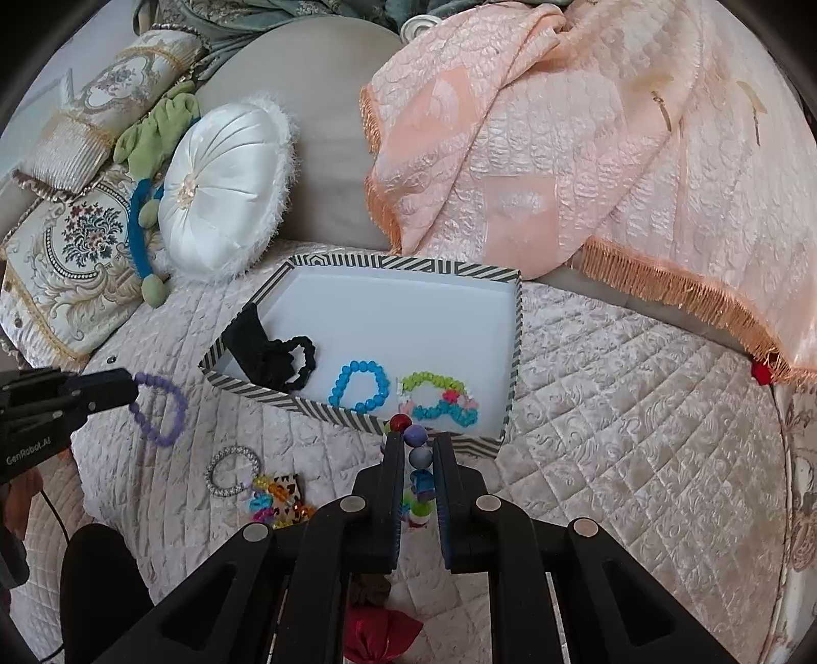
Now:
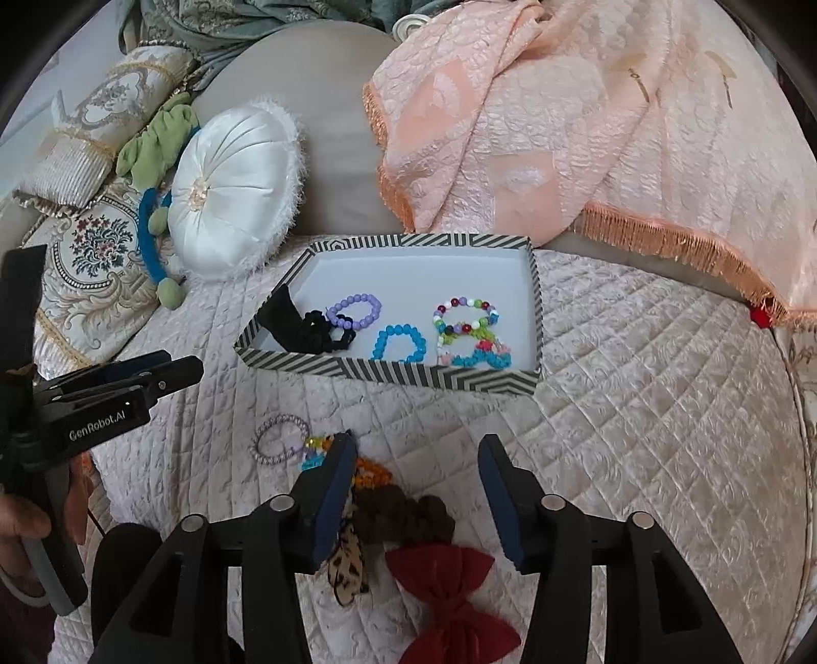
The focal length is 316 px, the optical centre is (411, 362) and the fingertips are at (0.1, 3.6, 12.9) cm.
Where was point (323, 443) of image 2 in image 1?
[269, 485]
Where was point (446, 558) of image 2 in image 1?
[372, 623]
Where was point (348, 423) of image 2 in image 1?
[299, 464]
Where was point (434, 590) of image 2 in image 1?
[359, 652]
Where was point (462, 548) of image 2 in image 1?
[391, 611]
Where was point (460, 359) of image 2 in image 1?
[422, 410]
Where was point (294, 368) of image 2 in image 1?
[254, 396]
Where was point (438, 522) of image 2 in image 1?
[371, 587]
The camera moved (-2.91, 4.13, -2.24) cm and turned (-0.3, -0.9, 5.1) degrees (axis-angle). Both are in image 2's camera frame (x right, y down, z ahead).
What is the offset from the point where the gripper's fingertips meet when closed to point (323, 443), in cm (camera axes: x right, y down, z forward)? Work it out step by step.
In image 1: (269, 485)
Lens distortion: too large to triangulate
Depth ≈ 25.1 cm
Right of the camera ≈ -7.4 cm
Down from the camera ≈ 6.8 cm
Offset = (right, down, depth) − fingertips = (-7.4, 6.8, 25.1) − (0.1, 3.6, 12.9) = (-7.5, 3.2, 12.2) cm
Would the fingertips close on that exact spot? no
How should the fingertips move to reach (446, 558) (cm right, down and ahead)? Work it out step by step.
In image 1: (372, 623)
Lens distortion: too large to triangulate
Depth ≈ 16.7 cm
Right of the camera ≈ 2.2 cm
Down from the camera ≈ 12.1 cm
Offset = (right, down, depth) − fingertips = (2.2, 12.1, 16.7) − (0.1, 3.6, 12.9) = (2.1, 8.5, 3.8) cm
Would the fingertips close on that exact spot? no
